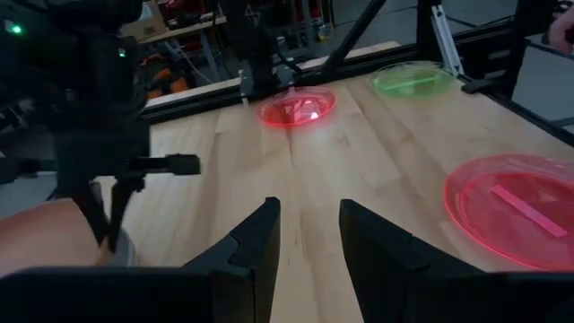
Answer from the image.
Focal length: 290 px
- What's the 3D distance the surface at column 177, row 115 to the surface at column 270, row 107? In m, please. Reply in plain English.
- Straight-line distance, the surface at column 177, row 115 to the surface at column 270, row 107: 0.231 m.
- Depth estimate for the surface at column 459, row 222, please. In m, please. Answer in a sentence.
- Relative to the camera, the surface at column 459, row 222 sits at a depth of 0.300 m.
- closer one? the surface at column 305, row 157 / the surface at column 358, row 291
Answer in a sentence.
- Of the surface at column 305, row 157 and the surface at column 358, row 291, the lower depth value goes to the surface at column 358, row 291.
